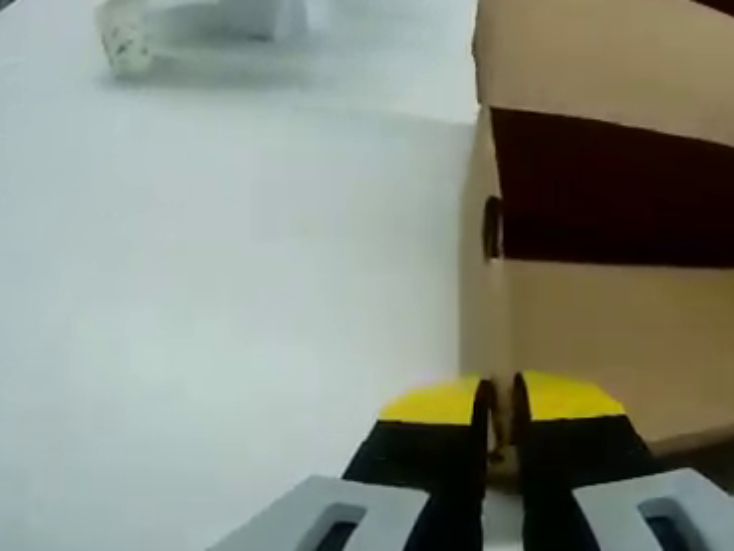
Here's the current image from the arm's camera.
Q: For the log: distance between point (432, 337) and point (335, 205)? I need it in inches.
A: 4.2 in
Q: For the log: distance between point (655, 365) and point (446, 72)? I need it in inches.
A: 12.5 in
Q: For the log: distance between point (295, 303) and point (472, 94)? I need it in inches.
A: 9.7 in
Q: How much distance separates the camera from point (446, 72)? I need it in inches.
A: 14.4 in
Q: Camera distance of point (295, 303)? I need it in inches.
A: 9.1 in
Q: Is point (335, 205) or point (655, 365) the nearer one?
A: point (655, 365)
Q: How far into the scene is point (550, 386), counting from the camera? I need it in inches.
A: 3.9 in
